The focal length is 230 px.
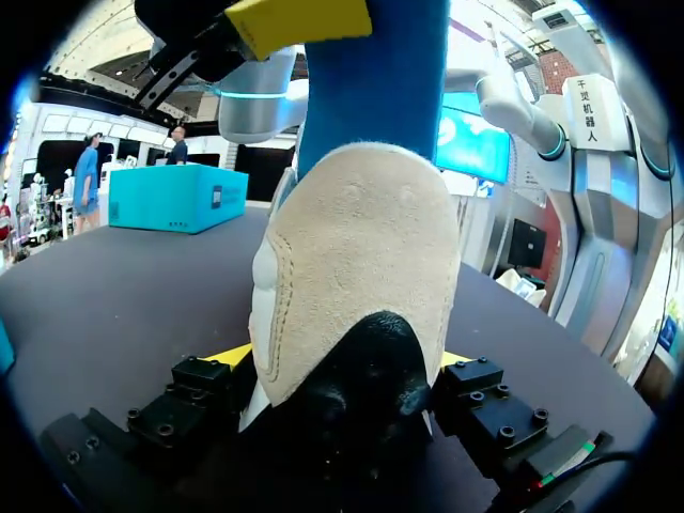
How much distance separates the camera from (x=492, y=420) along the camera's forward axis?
0.042 meters

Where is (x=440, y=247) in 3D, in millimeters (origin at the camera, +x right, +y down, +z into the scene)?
(33, -5, 68)

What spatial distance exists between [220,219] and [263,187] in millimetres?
6731

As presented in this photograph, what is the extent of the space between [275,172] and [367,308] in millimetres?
7323

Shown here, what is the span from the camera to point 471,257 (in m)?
1.896

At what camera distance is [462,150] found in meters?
1.221

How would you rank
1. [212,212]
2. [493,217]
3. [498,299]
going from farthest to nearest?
[493,217]
[212,212]
[498,299]

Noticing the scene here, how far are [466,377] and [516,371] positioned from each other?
0.480 feet

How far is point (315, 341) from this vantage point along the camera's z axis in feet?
0.204

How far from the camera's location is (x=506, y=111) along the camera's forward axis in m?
0.305

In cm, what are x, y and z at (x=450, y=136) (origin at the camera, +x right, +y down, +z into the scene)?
(75.5, -85.7, 123.2)

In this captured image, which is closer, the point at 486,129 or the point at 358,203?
the point at 358,203

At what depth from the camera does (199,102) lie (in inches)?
202.42

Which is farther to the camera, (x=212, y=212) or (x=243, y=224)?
(x=243, y=224)

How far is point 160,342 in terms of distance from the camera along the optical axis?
0.376ft

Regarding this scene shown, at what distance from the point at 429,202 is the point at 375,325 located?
4.1 centimetres

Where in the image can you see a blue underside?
(373, 76)

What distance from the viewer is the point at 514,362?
0.150 meters
